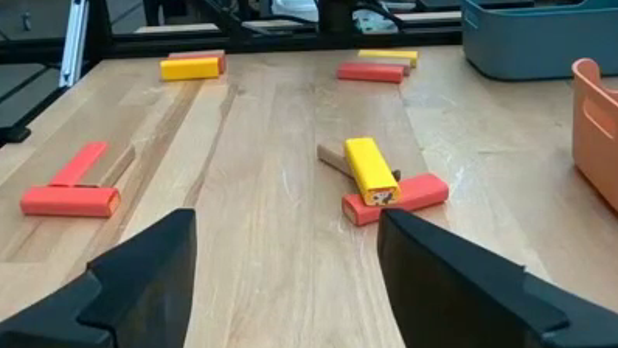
Q1. What distance separates the spot at pixel [598, 215] from the spot at pixel [528, 48] in mm?
A1. 252 millimetres.

Q2. What distance separates the yellow bar @ [368, 170] from the spot at pixel [236, 86] in mm?
A2. 286 millimetres.

Q3. What distance separates the spot at pixel [361, 103] from the spot at pixel [187, 286] in mm?
A3. 476 millimetres.

Q4. What distance separates the spot at pixel [525, 263] from the spot at pixel [452, 278] in mm?
A4. 275 millimetres.

Q5. The spot at pixel [598, 215] and the spot at pixel [187, 286]: which of them is farther from the lens?
A5. The spot at pixel [598, 215].

Q6. What distance is the yellow bar @ [368, 170] from the camera at in mm?
A6. 373 millimetres.

